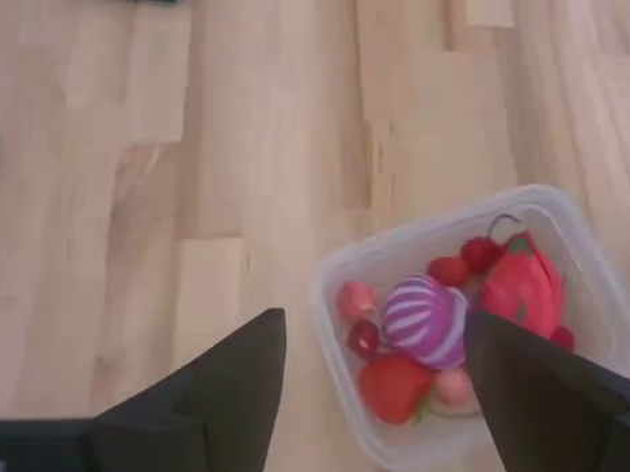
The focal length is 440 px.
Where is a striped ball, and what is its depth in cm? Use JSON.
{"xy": [427, 305], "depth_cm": 25.0}
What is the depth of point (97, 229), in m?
0.306
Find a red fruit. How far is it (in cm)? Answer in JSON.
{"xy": [395, 380], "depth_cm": 25.2}
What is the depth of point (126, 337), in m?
0.285
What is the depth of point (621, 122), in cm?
34.7
